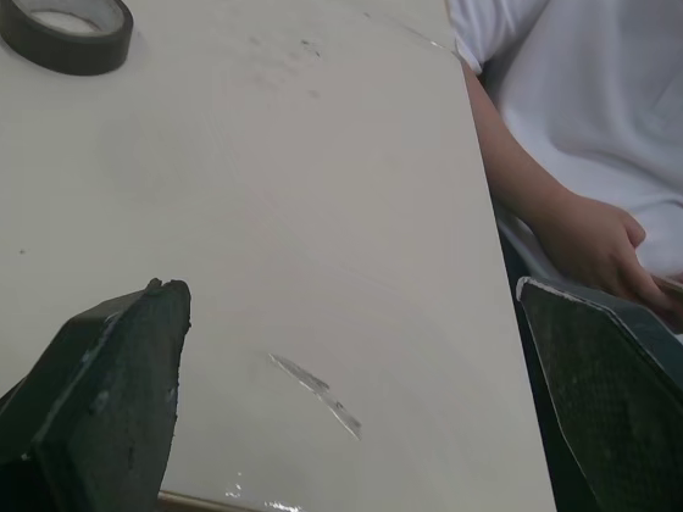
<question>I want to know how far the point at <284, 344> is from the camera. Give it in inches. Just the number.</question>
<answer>6.7</answer>
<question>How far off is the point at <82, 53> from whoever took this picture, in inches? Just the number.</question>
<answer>7.9</answer>
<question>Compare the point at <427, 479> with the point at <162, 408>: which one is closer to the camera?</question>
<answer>point at <162, 408></answer>
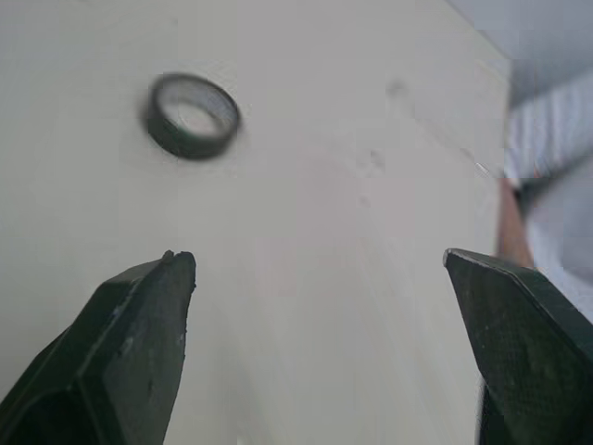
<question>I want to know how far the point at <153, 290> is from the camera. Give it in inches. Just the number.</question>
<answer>2.8</answer>
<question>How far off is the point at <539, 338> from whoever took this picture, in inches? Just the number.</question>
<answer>2.4</answer>
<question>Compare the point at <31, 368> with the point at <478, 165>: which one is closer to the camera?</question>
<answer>point at <31, 368></answer>
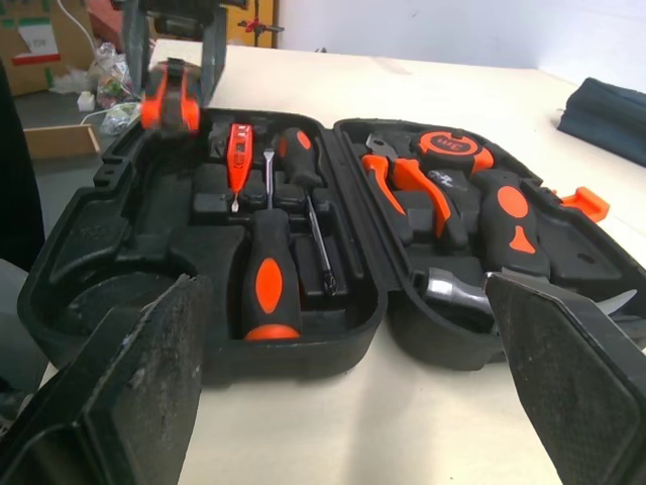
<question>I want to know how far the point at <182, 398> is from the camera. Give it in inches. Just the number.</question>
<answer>3.0</answer>
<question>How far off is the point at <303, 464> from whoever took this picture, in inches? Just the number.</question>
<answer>5.5</answer>
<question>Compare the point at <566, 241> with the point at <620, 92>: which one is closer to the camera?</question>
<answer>point at <566, 241></answer>
